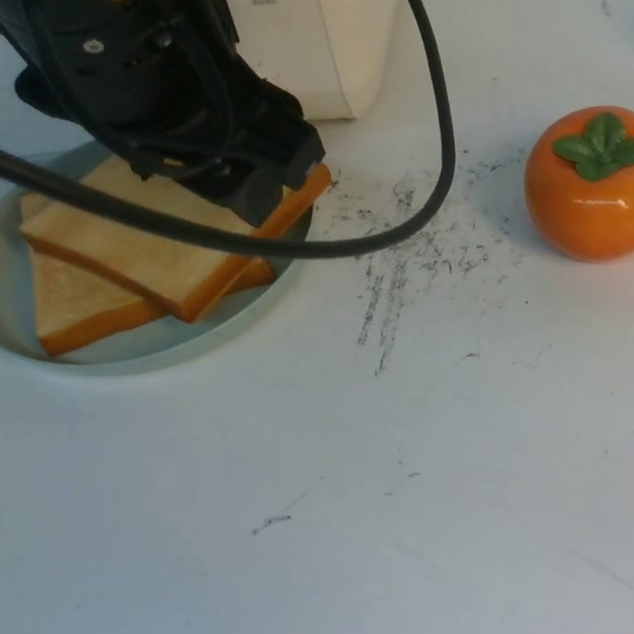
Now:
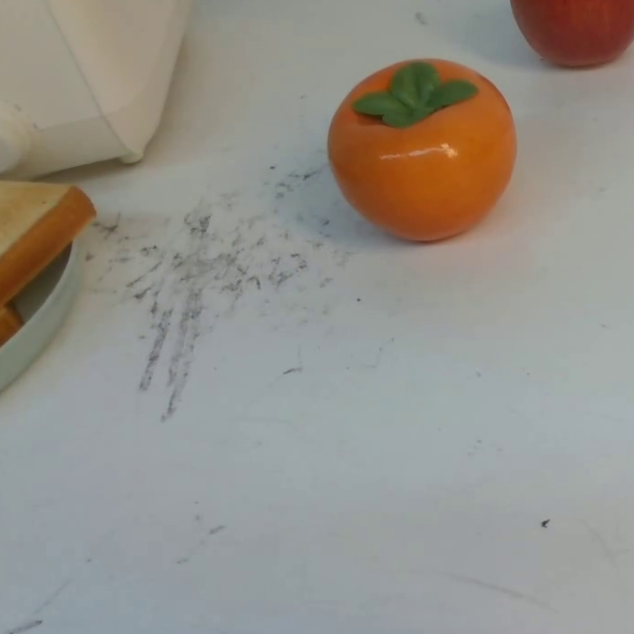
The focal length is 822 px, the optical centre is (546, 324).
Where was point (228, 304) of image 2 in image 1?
[426, 281]
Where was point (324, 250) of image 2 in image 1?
[503, 247]
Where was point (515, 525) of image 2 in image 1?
[624, 526]
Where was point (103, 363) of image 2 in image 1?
[330, 313]
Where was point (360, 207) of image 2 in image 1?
[542, 228]
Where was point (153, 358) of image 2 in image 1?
[368, 318]
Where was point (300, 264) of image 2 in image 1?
[483, 256]
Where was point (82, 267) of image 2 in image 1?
[312, 219]
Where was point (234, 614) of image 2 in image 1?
[422, 542]
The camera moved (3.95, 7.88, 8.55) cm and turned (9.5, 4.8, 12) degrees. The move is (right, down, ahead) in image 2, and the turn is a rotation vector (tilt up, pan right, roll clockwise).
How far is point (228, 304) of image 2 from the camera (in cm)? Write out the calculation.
In image 1: (426, 281)
Lens distortion: small
With the camera's turn undone = (426, 281) rotated by (-9.5, -4.8, -12) degrees = (362, 451)
Parallax in y = 451 - 304 = 147 px
Pixels from centre = 451 - 324 = 127 px
Depth = (focal length · move down - pixels from centre · move ahead) / parallax = (822 · 7.88 - 127 · 8.55) / 147 = (6477.36 - 1085.85) / 147 = 5391.51 / 147 = 36.7 cm
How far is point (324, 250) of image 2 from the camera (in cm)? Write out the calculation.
In image 1: (503, 247)
Lens distortion: small
With the camera's turn undone = (503, 247) rotated by (-9.5, -4.8, -12) degrees = (433, 401)
Parallax in y = 401 - 250 = 151 px
Pixels from centre = 401 - 324 = 77 px
Depth = (focal length · move down - pixels from centre · move ahead) / parallax = (822 · 7.88 - 77 · 8.55) / 151 = (6477.36 - 658.35) / 151 = 5819.01 / 151 = 38.5 cm
